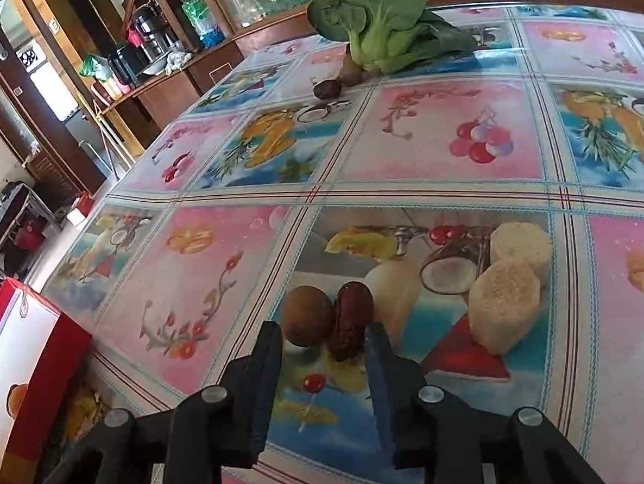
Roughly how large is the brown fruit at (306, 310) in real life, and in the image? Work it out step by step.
True size ≈ 2.4 cm
Endpoints: (306, 285), (306, 346)
Apparent size = 346 − 285 = 61 px
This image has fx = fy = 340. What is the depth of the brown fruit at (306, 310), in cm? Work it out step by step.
Depth = focal length × true size / apparent size = 340 × 2.4 / 61 = 13.4 cm
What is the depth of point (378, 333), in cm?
10.6
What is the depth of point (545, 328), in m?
0.100
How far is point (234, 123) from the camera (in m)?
0.333
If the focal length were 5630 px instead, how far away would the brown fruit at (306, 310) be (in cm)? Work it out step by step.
Depth = focal length × true size / apparent size = 5630 × 2.4 / 61 = 221.5 cm
